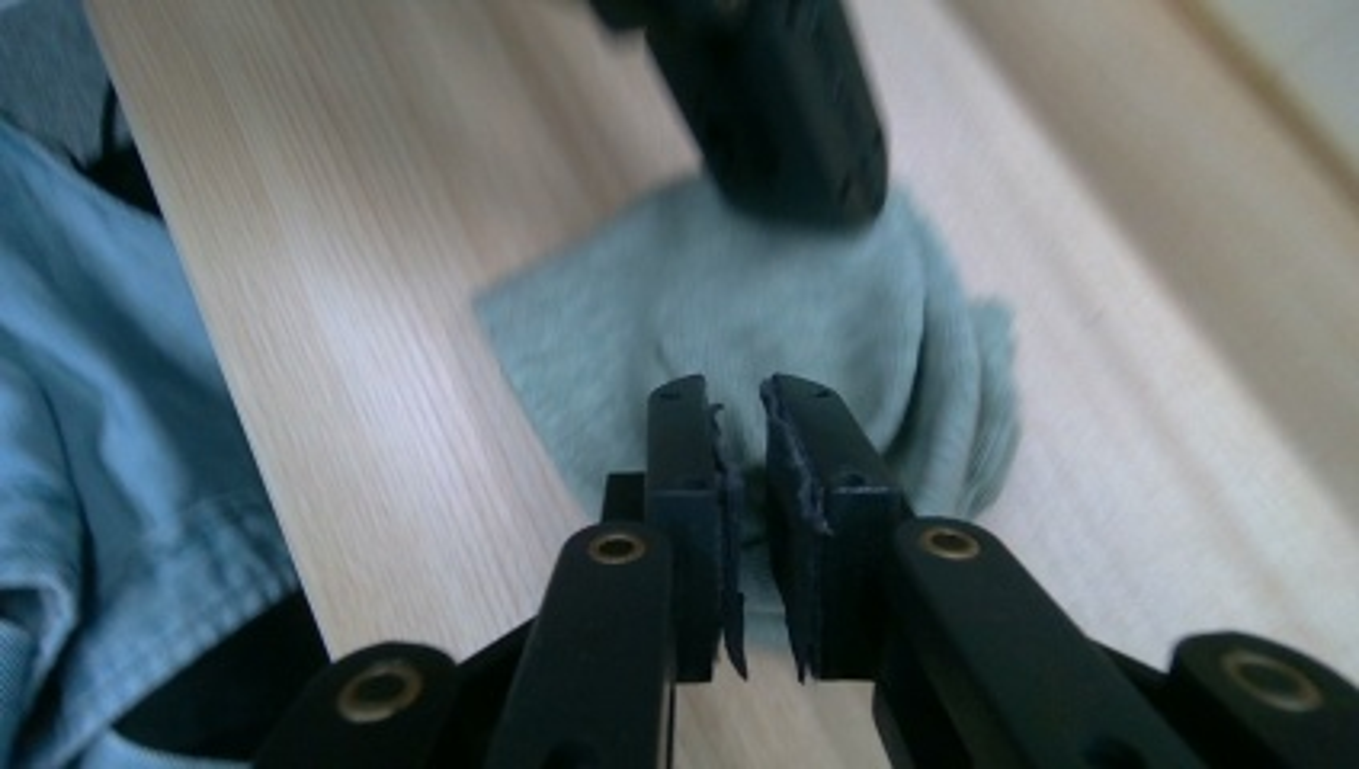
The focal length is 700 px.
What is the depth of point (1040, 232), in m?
0.13
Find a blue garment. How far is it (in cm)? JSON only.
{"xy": [142, 552], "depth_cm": 14.6}
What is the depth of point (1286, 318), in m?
0.13
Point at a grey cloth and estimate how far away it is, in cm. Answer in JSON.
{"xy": [729, 296], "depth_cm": 10.5}
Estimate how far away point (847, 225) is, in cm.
10.4
